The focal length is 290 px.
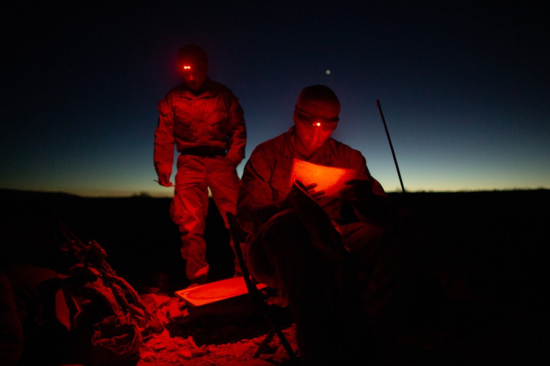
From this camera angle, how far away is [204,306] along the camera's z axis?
9.91ft

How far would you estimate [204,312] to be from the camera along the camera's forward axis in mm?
3055

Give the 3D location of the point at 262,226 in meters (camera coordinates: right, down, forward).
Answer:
(-0.09, 0.30, 1.99)

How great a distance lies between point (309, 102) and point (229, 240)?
753 cm

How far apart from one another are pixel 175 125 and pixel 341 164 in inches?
111

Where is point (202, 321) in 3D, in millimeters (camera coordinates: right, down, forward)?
(-758, 1447, 3070)

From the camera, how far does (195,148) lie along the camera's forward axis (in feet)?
14.4

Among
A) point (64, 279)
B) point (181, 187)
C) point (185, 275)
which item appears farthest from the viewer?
point (185, 275)

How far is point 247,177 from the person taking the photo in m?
2.52

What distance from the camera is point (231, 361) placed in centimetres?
236

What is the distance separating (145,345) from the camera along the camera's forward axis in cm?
276

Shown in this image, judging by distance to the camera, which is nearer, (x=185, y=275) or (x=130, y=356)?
(x=130, y=356)

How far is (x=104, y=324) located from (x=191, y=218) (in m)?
2.03

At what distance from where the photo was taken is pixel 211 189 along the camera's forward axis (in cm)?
443

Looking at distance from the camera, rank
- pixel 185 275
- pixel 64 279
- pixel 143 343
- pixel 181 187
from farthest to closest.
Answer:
pixel 185 275
pixel 181 187
pixel 143 343
pixel 64 279

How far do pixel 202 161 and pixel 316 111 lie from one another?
2459 mm

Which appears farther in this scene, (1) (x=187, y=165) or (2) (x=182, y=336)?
(1) (x=187, y=165)

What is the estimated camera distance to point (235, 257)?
17.2 ft

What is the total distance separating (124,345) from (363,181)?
88.7 inches

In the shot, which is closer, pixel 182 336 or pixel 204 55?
pixel 182 336

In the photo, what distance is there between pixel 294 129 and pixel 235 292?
190 cm

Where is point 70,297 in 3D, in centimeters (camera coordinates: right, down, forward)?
(-164, 92, 236)

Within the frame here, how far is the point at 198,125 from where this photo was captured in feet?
14.2
